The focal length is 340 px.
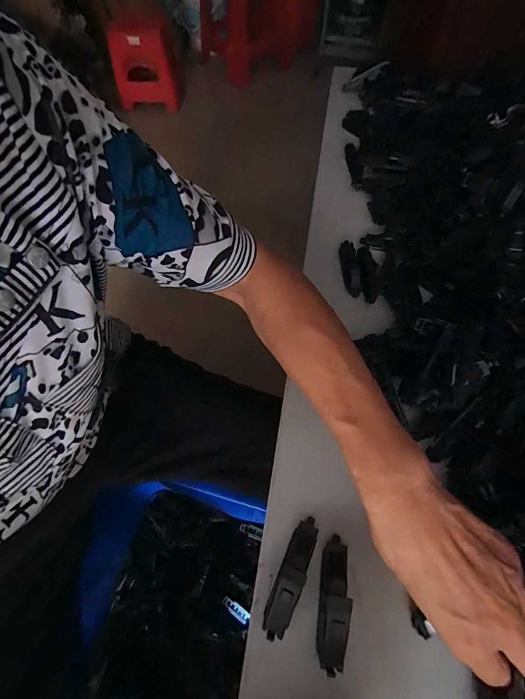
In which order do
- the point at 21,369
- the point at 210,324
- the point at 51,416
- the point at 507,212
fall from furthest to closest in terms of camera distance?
the point at 210,324
the point at 507,212
the point at 51,416
the point at 21,369

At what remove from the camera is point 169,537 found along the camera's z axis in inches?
25.81

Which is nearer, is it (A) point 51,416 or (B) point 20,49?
(B) point 20,49

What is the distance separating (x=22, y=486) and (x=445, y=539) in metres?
0.292

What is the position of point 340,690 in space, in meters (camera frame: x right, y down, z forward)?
(0.053, 0.233, 0.230)

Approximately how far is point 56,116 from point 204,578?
717 mm

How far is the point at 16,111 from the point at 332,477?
12.64 inches

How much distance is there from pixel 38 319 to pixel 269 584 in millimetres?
252

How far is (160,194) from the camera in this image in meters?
0.225

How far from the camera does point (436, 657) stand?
0.234 metres

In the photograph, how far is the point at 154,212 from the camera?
22.4cm

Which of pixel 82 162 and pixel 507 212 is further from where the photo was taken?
pixel 507 212

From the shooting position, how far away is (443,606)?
0.627 feet

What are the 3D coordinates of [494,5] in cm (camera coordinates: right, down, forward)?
(38.6, -57.1, 56.2)

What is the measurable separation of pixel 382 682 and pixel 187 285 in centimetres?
31.7

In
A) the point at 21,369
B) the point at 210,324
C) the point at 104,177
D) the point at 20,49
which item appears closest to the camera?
the point at 20,49

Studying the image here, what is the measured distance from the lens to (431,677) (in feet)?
0.755

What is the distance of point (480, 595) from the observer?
0.186 meters

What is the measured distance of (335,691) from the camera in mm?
230

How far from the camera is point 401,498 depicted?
0.663 ft

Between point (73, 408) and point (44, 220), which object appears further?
point (73, 408)

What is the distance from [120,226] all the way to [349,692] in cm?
34.8

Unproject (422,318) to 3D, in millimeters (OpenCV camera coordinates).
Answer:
(165, -32, 350)
